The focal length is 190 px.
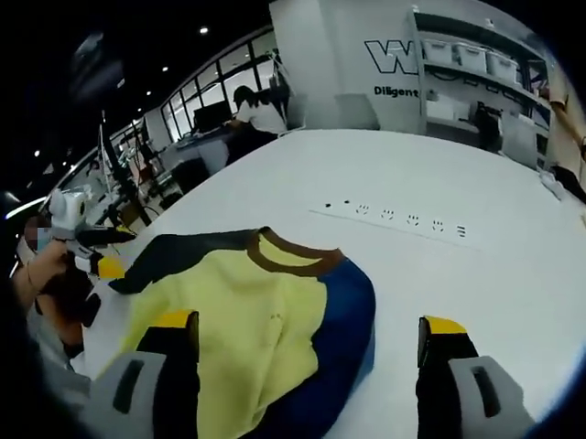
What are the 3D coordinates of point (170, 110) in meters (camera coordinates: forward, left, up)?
(3.951, 4.021, 3.593)

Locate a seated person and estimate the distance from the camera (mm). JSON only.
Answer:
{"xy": [255, 115], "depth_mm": 1570}

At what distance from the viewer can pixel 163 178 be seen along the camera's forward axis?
10.028 feet

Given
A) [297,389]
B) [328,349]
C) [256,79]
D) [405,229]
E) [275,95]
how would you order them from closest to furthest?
[297,389]
[328,349]
[405,229]
[275,95]
[256,79]

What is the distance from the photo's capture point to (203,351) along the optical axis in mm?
159

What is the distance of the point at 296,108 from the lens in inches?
67.75

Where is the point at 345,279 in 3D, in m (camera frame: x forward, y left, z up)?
(0.205, -0.046, -0.056)

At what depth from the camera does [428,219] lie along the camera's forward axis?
260 millimetres

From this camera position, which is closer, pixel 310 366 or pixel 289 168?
pixel 310 366

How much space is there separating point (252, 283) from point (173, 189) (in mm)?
3527

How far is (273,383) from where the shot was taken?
11.5 cm

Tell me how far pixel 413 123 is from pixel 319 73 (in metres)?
1.238

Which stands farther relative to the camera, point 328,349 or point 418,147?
point 418,147

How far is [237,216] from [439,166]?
1.636 ft

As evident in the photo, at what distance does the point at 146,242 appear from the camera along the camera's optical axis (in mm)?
370

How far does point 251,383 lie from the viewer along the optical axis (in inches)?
4.47

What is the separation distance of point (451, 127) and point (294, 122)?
5.118 ft

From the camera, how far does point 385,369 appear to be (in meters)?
0.127
